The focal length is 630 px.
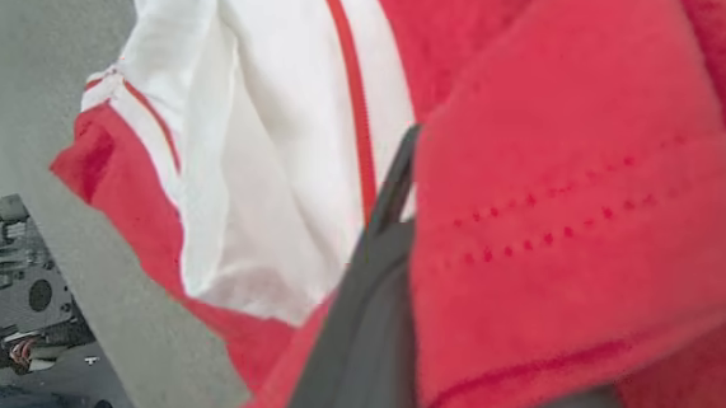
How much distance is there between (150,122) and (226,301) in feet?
0.284

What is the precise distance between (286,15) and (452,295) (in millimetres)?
128

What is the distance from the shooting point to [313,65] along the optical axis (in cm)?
17.3

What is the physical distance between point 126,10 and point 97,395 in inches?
15.36

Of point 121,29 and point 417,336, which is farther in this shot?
point 121,29

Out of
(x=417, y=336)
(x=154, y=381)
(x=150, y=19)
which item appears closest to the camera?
(x=417, y=336)

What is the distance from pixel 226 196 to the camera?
16.6 cm

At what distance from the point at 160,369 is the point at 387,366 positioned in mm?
187

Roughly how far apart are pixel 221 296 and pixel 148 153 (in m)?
0.081

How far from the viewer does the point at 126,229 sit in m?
0.226

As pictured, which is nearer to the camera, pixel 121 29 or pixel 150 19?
pixel 150 19

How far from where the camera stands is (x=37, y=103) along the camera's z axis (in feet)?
0.899

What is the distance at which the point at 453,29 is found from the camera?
153 mm

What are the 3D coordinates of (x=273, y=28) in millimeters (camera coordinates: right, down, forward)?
(-26, -51, 181)

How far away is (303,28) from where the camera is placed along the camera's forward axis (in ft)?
0.575

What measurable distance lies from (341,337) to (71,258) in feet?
0.717

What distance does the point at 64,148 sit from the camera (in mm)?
244

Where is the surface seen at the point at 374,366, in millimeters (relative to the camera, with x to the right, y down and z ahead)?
(1, 17, 69)

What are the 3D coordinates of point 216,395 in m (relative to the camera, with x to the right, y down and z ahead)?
(-0.047, 0.061, 0.223)

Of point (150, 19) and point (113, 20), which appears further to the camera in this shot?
point (113, 20)

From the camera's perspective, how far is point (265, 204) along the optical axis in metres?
0.168

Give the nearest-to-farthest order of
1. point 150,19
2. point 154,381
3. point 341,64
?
point 341,64
point 150,19
point 154,381

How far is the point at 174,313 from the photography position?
0.233m
